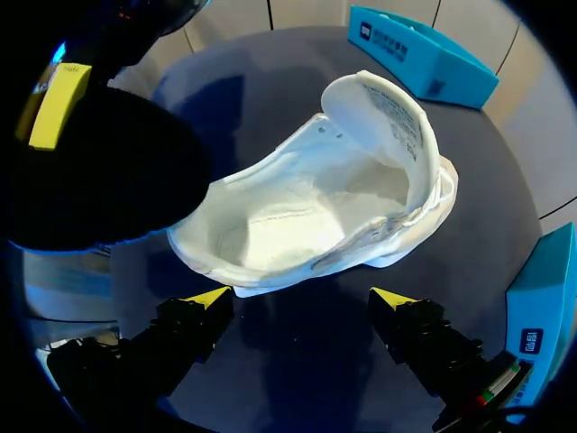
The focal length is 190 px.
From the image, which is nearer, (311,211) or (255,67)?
(311,211)

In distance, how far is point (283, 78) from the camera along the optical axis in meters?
0.296

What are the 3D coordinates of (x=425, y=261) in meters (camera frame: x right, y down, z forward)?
(0.149, 0.047, 0.189)

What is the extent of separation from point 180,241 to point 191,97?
398mm

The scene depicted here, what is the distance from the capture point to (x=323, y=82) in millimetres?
288

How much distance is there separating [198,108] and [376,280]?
412 mm

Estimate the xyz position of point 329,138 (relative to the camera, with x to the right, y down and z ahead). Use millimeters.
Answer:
(19, -56, 117)

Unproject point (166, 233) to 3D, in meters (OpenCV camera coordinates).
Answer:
(-0.183, 0.015, 0.210)

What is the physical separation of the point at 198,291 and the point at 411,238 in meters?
0.232

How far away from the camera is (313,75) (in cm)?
29.8

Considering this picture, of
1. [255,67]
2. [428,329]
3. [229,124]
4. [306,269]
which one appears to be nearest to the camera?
[428,329]

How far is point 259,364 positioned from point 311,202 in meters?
0.183

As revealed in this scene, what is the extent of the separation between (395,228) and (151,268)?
0.287 metres

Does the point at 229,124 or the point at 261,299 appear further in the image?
the point at 229,124

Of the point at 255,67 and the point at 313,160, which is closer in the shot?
the point at 313,160

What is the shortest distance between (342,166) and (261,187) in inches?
2.54

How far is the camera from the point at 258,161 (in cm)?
23.5

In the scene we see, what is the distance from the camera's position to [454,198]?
0.158 metres

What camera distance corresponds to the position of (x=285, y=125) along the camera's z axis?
0.253 m

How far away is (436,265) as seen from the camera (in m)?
0.186

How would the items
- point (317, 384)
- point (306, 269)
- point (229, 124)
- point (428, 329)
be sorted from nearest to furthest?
1. point (428, 329)
2. point (306, 269)
3. point (317, 384)
4. point (229, 124)

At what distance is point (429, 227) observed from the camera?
151 millimetres

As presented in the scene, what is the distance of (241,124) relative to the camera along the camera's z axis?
259 mm
